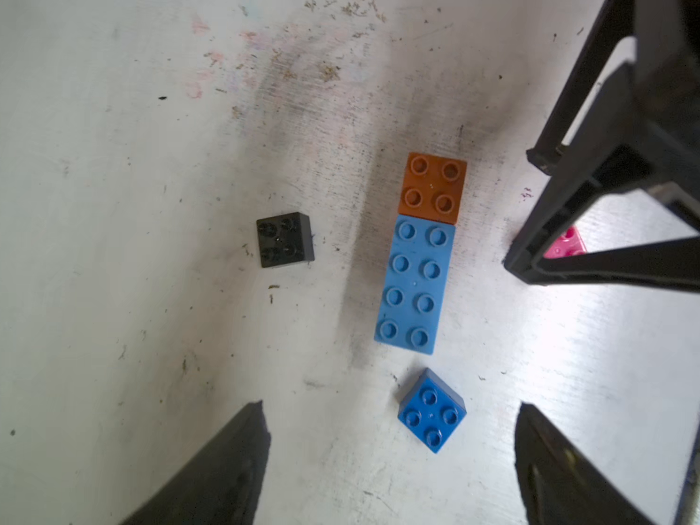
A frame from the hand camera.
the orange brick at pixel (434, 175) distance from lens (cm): 16.3
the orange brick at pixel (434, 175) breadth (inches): 1.2
